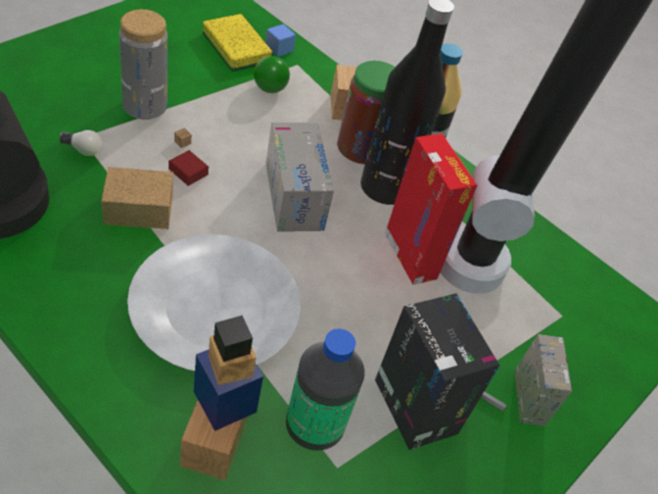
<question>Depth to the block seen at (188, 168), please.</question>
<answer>107.2 cm.</answer>
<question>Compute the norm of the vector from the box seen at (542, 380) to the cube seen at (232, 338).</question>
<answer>36.9 cm.</answer>
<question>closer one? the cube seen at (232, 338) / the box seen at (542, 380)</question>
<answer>The cube.</answer>
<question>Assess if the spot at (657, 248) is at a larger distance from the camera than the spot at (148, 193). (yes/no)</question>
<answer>Yes.</answer>
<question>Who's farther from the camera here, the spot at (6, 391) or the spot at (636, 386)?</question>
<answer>The spot at (6, 391).</answer>
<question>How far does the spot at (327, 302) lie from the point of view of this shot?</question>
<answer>98.6 cm.</answer>
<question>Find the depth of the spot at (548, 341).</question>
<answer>89.7 cm.</answer>
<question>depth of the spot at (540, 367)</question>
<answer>88.1 cm.</answer>
